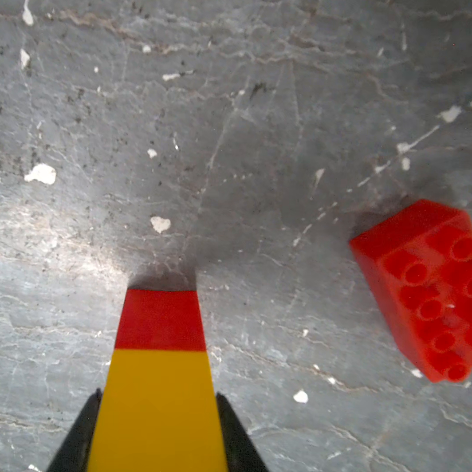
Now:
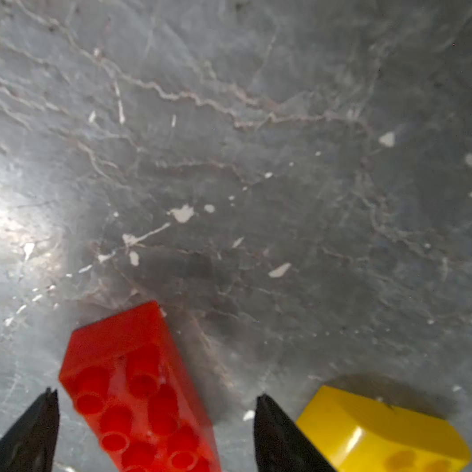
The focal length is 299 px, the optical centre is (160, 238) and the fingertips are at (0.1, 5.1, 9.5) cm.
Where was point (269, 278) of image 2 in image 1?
out of view
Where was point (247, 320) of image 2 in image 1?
out of view
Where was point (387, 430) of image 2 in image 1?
out of view
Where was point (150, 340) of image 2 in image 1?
[447, 220]
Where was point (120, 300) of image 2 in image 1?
[391, 204]
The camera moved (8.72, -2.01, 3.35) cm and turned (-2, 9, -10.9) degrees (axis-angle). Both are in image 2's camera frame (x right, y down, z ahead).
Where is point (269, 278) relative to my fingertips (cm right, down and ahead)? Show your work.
Match in image 1: out of view, so can't triangulate
Estimated depth ≈ 9.8 cm
Right of the camera = (x - centre x) × depth / focal length = (269 - 160) × 9.8 / 299 = 3.6 cm
Down from the camera = (y - centre y) × depth / focal length = (278 - 238) × 9.8 / 299 = 1.3 cm
From the fingertips = (right, down, depth) - fingertips = (3.6, 1.3, 9.8) - (0.1, 5.1, 9.5) = (3.5, -3.8, 0.3) cm
Would closing now pinch that exact spot? no
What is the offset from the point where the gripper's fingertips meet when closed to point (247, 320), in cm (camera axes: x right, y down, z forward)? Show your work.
Match in image 1: out of view, so can't triangulate
Estimated depth ≈ 10.4 cm
Right of the camera ≈ 3.0 cm
Down from the camera ≈ 2.7 cm
From the fingertips = (right, down, depth) - fingertips = (3.0, 2.7, 10.4) - (0.1, 5.1, 9.5) = (2.9, -2.4, 0.9) cm
Would closing now pinch that exact spot? no
